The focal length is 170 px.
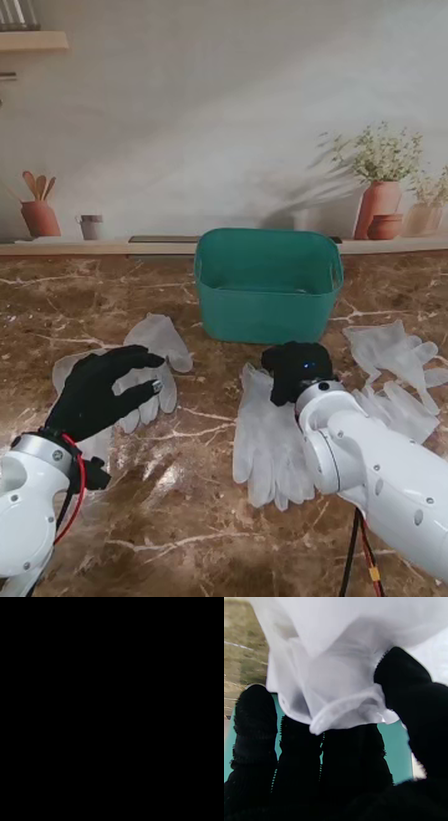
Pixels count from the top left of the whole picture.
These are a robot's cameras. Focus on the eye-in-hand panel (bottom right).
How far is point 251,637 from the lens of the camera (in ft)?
0.29

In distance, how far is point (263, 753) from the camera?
99 millimetres

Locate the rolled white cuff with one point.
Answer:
(339,712)

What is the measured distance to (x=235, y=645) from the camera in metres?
0.10

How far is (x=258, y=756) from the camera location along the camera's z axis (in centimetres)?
9.8

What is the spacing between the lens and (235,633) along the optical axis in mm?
87

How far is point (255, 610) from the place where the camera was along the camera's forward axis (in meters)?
0.07

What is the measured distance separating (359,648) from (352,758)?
0.192 feet

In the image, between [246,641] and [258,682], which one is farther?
[258,682]

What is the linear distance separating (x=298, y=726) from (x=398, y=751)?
0.16m

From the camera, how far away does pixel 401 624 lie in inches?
2.84

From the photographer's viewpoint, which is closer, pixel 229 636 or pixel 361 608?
pixel 361 608

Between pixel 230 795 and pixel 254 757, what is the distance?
0.02m

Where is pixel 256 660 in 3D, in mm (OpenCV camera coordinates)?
(-55, -34, 117)

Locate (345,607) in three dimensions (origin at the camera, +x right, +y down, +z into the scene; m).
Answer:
(0.004, -0.039, 0.065)

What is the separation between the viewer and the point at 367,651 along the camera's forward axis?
3.32 inches

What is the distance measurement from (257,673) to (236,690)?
0.234 feet

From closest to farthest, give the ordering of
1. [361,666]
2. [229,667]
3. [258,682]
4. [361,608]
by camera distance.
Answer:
[361,608], [361,666], [229,667], [258,682]
